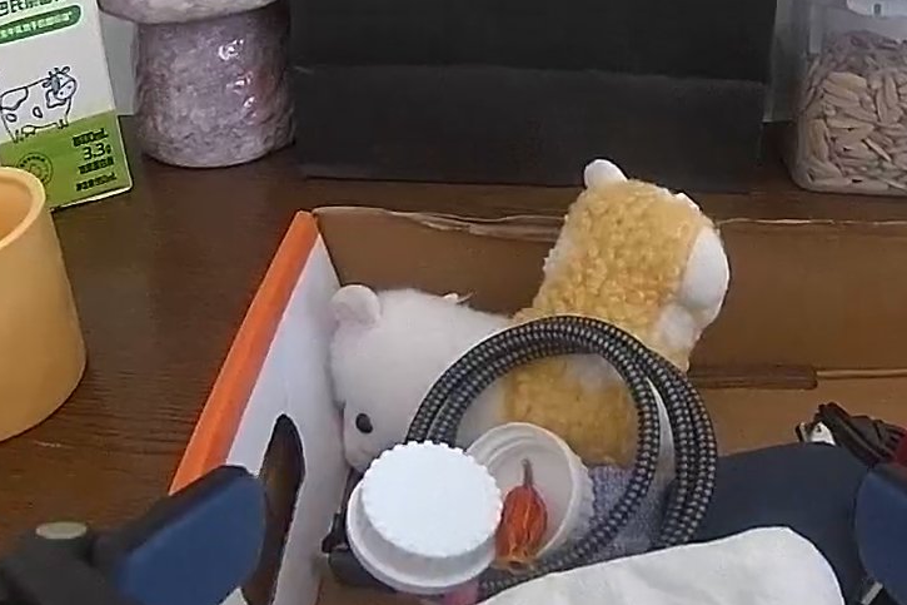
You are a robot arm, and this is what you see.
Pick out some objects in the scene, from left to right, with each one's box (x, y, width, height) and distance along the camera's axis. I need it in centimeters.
white plush toy: [329, 284, 180, 187], 28.8 cm
black coiled hose: [407, 317, 310, 277], 25.1 cm
yellow plush toy: [502, 160, 227, 305], 28.1 cm

